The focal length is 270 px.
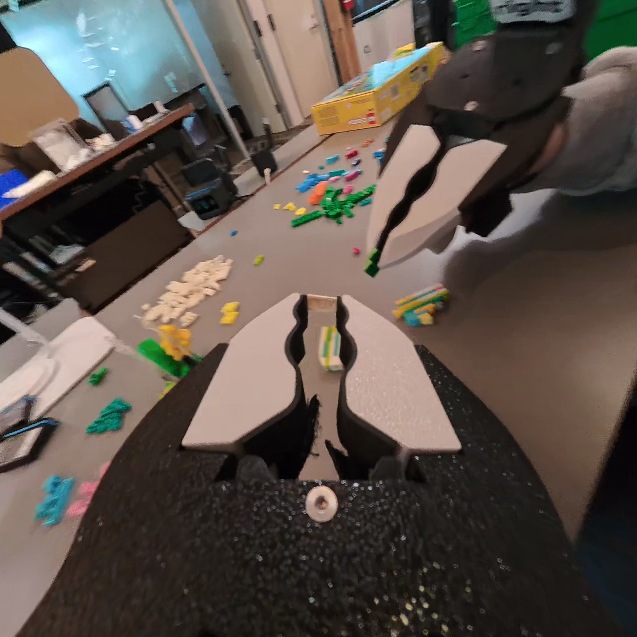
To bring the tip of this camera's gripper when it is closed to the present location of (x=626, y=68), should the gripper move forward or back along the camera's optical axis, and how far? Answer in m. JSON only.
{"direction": "forward", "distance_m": 0.034}

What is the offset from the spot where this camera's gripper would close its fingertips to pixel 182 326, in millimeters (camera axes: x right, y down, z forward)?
(-170, 20, 190)

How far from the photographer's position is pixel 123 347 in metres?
0.309

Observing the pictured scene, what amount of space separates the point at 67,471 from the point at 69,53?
13.439 ft

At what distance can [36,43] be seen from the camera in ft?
7.830

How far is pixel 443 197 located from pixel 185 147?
533.1 centimetres

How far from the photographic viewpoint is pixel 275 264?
352 millimetres

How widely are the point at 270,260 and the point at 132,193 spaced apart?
62.98 inches

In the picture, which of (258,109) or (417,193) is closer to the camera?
(417,193)

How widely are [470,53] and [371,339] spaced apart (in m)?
0.198

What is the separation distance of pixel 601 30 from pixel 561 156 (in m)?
0.402

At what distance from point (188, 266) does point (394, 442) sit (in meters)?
0.460

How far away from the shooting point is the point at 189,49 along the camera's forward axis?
3027 mm

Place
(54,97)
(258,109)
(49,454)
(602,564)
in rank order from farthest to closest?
(258,109)
(54,97)
(49,454)
(602,564)

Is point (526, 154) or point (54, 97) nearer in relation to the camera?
point (526, 154)

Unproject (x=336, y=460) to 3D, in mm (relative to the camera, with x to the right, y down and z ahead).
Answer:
(12, 90, 170)

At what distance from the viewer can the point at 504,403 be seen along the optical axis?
6.21 inches

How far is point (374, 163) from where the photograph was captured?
0.452 meters

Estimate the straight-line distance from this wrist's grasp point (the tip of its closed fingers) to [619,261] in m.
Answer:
0.219

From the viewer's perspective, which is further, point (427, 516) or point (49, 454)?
point (49, 454)

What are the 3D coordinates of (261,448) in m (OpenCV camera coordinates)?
(-0.014, 0.032, 0.067)

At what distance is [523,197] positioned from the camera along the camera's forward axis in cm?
26.8

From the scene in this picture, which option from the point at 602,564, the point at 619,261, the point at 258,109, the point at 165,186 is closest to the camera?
the point at 602,564

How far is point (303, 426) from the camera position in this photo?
0.192m

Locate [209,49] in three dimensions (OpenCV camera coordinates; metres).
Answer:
(-1.590, -3.917, 3.898)

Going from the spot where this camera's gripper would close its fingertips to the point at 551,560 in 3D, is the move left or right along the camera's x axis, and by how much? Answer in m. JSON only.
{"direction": "right", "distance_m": 0.040}

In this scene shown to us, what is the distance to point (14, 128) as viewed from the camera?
1.094 m
